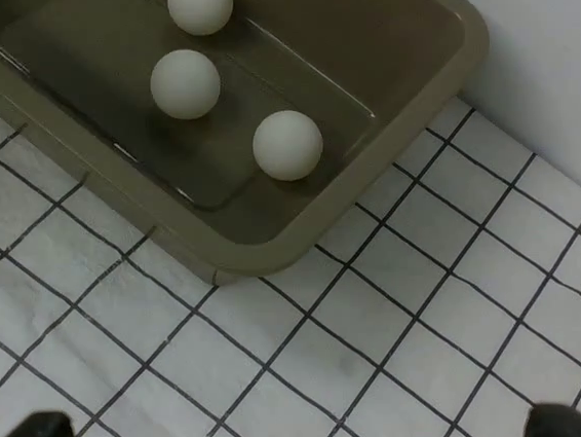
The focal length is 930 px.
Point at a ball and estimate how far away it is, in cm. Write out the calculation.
Pixel: (285, 142)
Edge pixels: (253, 145), (322, 145)
Span in the image = 322 - 253 = 69 px
Real span ≈ 4.0 cm
Depth = focal length · real span / span in the image = 930 · 4.0 / 69 = 53.9 cm
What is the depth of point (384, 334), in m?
0.550
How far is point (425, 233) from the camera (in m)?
0.596
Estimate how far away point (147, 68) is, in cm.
58.5
